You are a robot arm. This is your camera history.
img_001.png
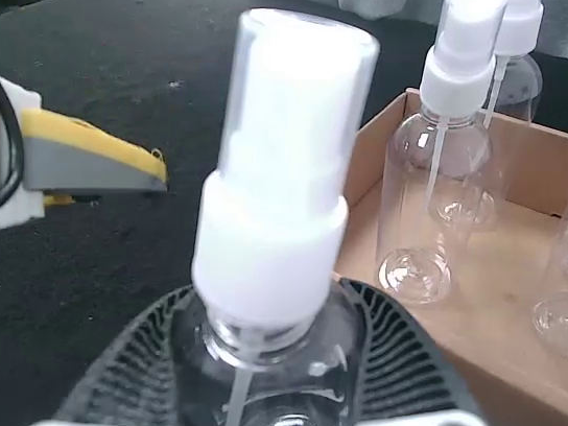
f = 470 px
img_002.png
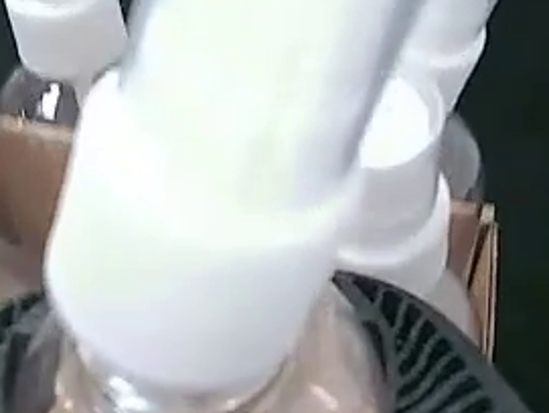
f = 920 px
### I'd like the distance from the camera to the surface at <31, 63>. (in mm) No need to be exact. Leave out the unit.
188

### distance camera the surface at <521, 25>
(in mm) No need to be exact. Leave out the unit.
349

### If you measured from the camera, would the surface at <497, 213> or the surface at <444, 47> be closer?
surface at <444, 47>

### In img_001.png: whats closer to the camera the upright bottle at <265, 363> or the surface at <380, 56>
upright bottle at <265, 363>

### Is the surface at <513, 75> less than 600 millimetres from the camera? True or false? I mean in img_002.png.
true

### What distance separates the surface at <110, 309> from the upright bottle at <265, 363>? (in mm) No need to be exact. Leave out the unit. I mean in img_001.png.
170

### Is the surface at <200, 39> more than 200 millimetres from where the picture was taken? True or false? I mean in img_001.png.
true

